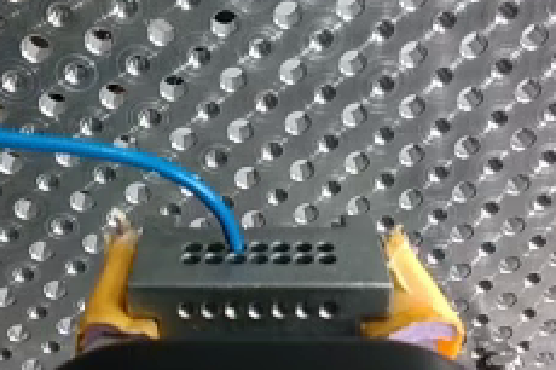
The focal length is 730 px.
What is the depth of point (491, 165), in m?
0.270
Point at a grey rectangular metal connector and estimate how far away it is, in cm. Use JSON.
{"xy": [303, 286], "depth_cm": 11.1}
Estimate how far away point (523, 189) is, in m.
0.276
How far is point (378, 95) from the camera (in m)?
0.248
